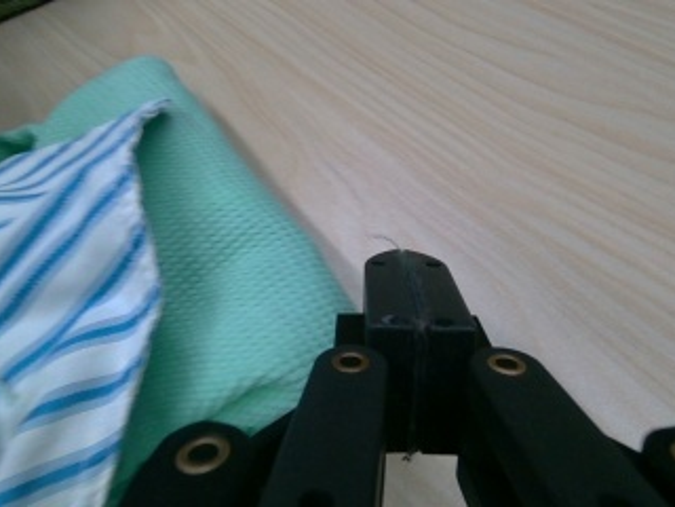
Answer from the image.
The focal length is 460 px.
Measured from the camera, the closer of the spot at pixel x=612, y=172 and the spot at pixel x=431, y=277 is the spot at pixel x=431, y=277.
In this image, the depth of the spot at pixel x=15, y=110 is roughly 22.3cm.
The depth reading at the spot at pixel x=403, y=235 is 15.9cm.
